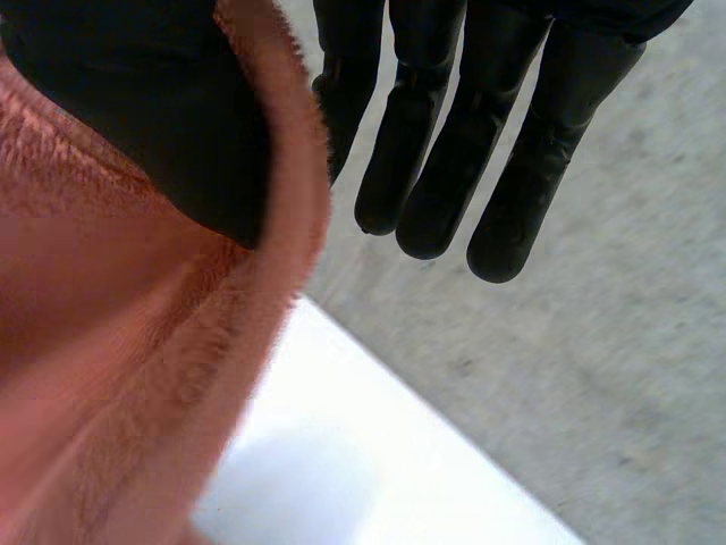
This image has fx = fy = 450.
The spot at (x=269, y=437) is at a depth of 37 centimeters.
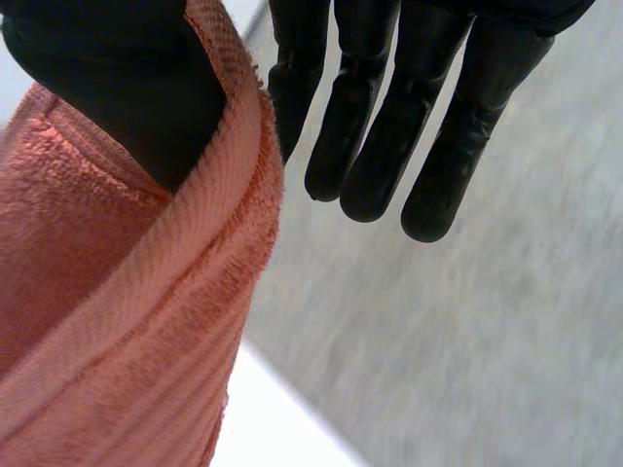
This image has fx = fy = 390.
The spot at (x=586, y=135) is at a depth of 56 centimeters.
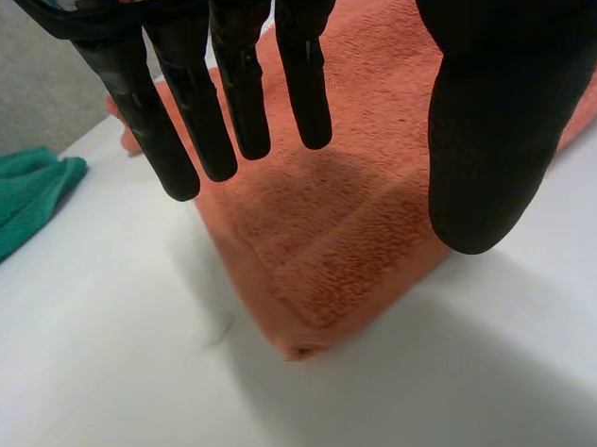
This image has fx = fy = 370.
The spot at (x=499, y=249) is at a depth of 12 centimeters.
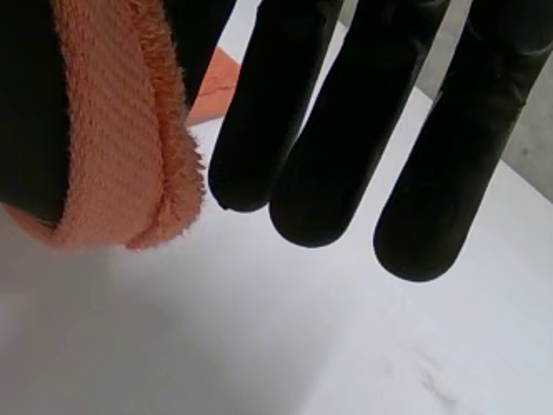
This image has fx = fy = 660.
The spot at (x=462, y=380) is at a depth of 29 centimeters.
